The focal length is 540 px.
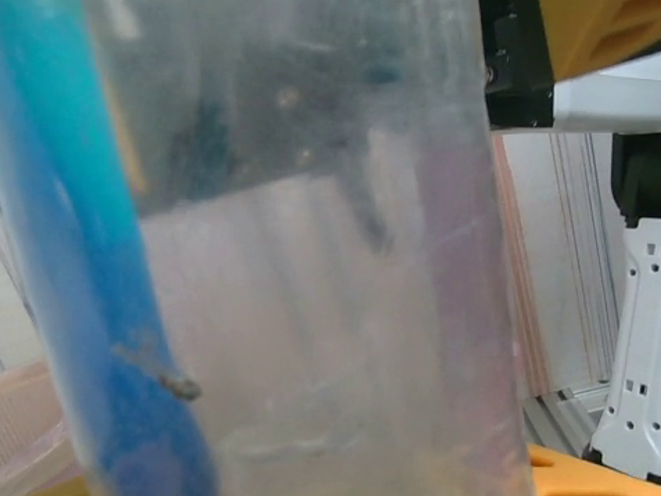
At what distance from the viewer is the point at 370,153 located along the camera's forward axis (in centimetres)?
6.1

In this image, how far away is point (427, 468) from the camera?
2.34 inches

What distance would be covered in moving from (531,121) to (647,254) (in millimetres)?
203

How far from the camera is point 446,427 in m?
0.061

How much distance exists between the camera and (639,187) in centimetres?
39.8

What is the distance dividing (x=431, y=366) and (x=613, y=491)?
0.032 m

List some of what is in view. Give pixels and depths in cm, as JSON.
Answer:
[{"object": "bottle", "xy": [312, 281], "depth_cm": 6.0}]

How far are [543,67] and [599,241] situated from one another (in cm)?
64.8

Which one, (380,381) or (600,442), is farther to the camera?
(600,442)

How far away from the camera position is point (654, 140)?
0.388 metres

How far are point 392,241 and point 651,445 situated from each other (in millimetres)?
423

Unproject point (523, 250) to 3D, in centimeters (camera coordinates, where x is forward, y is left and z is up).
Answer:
(69.4, -24.8, -0.3)

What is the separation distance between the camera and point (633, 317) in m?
0.402

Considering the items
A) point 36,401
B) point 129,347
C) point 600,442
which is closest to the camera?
point 129,347

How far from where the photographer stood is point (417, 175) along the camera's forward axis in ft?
0.209

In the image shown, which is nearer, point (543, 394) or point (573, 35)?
point (573, 35)

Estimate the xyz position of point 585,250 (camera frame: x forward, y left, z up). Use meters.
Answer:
(0.693, -0.329, -0.003)

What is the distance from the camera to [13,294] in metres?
0.724
